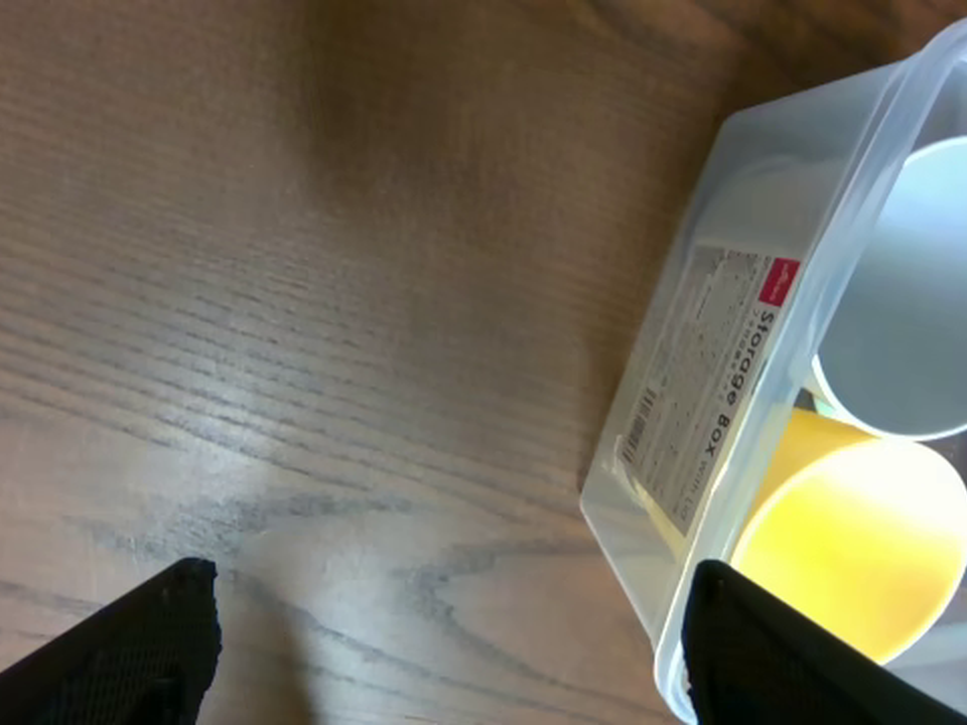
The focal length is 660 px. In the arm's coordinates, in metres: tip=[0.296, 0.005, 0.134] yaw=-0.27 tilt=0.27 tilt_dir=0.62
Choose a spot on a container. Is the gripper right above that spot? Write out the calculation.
Container: pixel (756, 270)
Where the gripper would land: (371, 356)
Error right in the picture ~ 0.101 m
Error up in the picture ~ 0.037 m
Picture right, in the arm's axes = (cos(yaw), sin(yaw)) = (cos(-0.27), sin(-0.27)) = (0.964, -0.267)
Picture up, in the arm's axes = (-sin(yaw), cos(yaw)) = (0.267, 0.964)
Move = error right * picture right + error up * picture up = 0.101 * (0.964, -0.267) + 0.037 * (0.267, 0.964) = (0.107, 0.009) m
Target = tip + move = (0.296, 0.005) + (0.107, 0.009) = (0.403, 0.014) m
Length of the move = sqrt(0.107**2 + 0.009**2) = 0.107 m
Lined up (within 0.02 m)? 0.107 >= 0.02, so no
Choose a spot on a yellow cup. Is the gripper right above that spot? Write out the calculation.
Yellow cup: pixel (861, 522)
Where the gripper would land: (371, 356)
Error right in the picture ~ 0.145 m
Error up in the picture ~ -0.041 m
Picture right, in the arm's axes = (cos(yaw), sin(yaw)) = (cos(-0.27), sin(-0.27)) = (0.964, -0.267)
Picture up, in the arm's axes = (-sin(yaw), cos(yaw)) = (0.267, 0.964)
Move = error right * picture right + error up * picture up = 0.145 * (0.964, -0.267) + (-0.041) * (0.267, 0.964) = (0.129, -0.078) m
Target = tip + move = (0.296, 0.005) + (0.129, -0.078) = (0.425, -0.073) m
Length of the move = sqrt(0.129**2 + (-0.078)**2) = 0.151 m
Lined up (within 0.02 m)? 0.151 >= 0.02, so no
